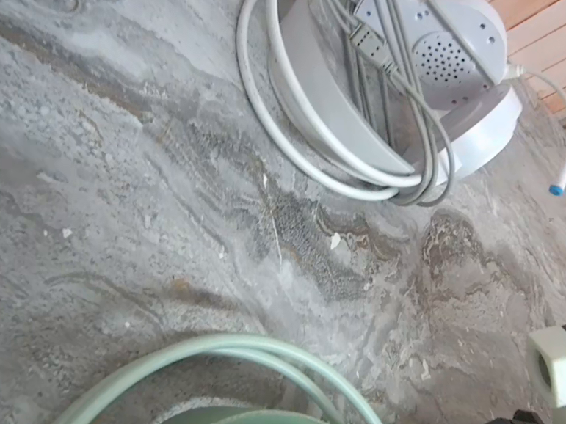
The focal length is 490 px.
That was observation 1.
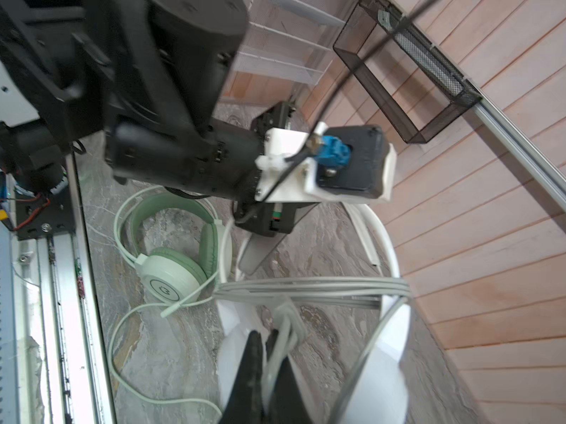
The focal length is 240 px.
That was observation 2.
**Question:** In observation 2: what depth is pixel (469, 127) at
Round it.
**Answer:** About 0.60 m.

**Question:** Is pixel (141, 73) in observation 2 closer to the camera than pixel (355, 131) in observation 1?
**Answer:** Yes.

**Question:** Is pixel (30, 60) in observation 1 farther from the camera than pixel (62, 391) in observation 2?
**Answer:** No.

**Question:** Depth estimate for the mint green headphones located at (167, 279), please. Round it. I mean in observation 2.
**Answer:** About 0.33 m.

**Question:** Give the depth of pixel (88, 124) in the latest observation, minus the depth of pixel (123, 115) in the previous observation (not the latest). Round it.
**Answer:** -0.09 m.

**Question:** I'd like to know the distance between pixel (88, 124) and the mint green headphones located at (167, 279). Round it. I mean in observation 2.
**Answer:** About 0.23 m.

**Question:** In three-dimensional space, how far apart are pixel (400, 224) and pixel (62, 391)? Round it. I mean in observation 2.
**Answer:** About 0.80 m.

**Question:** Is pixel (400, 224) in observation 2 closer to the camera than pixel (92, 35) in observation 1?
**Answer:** No.

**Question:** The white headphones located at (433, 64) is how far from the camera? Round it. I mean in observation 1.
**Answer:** About 0.39 m.

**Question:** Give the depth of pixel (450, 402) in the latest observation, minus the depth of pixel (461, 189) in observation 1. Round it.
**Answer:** 0.14 m.

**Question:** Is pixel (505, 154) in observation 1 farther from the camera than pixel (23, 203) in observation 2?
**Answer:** Yes.

